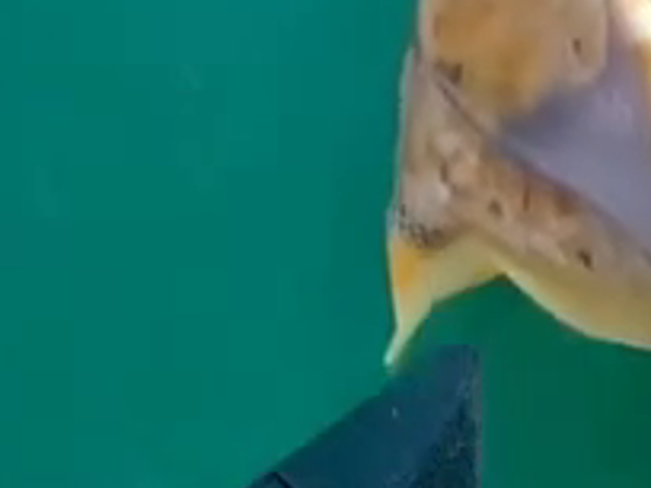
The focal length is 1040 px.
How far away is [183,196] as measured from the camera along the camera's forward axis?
19.2 cm

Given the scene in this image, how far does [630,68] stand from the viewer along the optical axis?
0.326 ft

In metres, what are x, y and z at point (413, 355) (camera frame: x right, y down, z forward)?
(0.014, 0.018, 0.167)

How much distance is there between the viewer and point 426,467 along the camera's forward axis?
82mm

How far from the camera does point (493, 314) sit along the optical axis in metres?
0.160

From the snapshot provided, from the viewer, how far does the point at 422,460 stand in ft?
0.265

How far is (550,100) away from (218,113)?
3.55 inches

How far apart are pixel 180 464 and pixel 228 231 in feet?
0.136

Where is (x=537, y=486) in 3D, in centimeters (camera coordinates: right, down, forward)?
(3.2, 3.7, 15.5)

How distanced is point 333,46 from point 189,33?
2.9 cm

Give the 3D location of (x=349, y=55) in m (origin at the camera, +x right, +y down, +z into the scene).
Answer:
(0.004, -0.031, 0.174)

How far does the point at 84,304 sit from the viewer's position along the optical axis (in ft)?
0.666

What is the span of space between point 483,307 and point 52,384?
0.087 meters

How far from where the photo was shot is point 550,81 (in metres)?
0.107

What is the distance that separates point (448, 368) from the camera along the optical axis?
0.098 meters

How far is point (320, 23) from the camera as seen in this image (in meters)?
0.178
